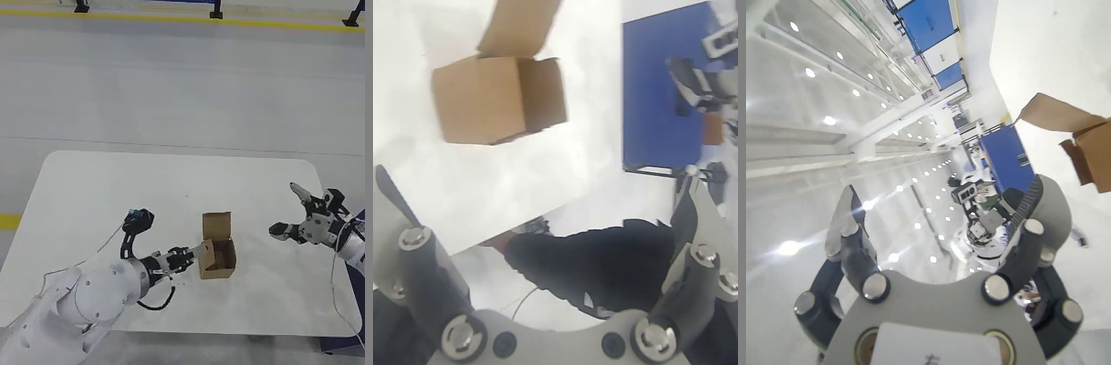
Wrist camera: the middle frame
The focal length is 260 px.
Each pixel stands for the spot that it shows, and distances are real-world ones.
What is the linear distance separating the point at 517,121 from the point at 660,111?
1.725 feet

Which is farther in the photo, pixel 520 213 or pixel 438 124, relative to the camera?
pixel 520 213

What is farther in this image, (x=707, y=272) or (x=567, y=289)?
(x=567, y=289)

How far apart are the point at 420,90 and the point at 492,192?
15.3 centimetres

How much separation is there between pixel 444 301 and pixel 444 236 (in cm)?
26.5

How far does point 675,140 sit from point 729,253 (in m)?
0.629

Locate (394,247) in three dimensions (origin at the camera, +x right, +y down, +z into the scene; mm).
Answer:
(-48, 19, 77)

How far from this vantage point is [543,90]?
0.270 meters

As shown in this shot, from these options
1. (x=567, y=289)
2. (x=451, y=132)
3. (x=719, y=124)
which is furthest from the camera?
(x=567, y=289)

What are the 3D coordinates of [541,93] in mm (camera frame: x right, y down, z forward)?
(-16, -95, 272)

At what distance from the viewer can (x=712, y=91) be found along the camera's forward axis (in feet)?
0.865

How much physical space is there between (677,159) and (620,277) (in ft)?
1.193

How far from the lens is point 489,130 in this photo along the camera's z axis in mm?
237

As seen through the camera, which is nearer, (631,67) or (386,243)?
(386,243)

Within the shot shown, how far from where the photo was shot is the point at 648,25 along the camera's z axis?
2.099 ft

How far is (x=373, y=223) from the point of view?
0.077 meters

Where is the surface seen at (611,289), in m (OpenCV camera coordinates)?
(0.157, 0.299, 0.730)

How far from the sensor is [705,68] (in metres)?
0.584

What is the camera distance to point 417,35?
0.254 meters

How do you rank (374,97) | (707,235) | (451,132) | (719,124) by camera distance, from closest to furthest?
(707,235) → (374,97) → (451,132) → (719,124)

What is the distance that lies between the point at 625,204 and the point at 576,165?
1834mm

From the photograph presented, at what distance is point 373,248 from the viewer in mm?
74

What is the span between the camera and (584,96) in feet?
1.569
